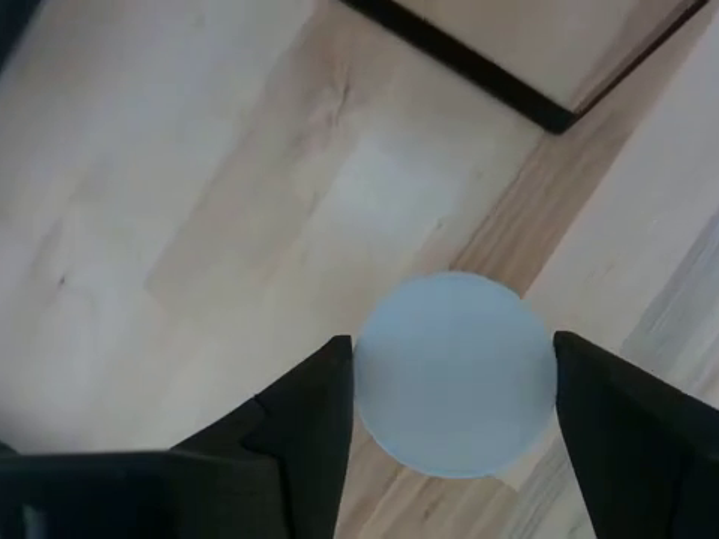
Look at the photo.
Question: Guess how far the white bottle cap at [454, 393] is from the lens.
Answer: approx. 3.9 inches

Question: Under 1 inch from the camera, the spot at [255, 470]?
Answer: no

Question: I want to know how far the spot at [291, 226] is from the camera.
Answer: approx. 7.8 inches

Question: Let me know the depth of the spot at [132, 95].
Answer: approx. 8.1 inches

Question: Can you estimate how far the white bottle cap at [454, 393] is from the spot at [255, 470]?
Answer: approx. 2.1 inches

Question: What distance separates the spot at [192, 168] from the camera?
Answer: approx. 8.0 inches

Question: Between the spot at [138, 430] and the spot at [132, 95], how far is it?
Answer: approx. 5.4 inches

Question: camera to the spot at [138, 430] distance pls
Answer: approx. 8.2 inches

